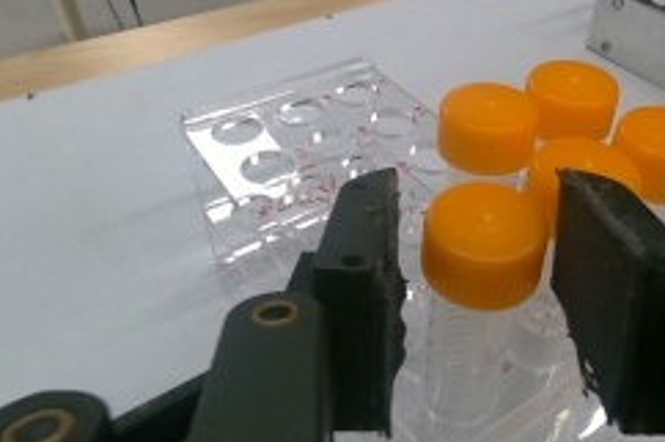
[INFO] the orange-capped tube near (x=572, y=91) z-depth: 0.130 m.
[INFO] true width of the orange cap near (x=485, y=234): 0.017 m.
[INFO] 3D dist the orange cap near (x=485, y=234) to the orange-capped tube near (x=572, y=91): 0.059 m.
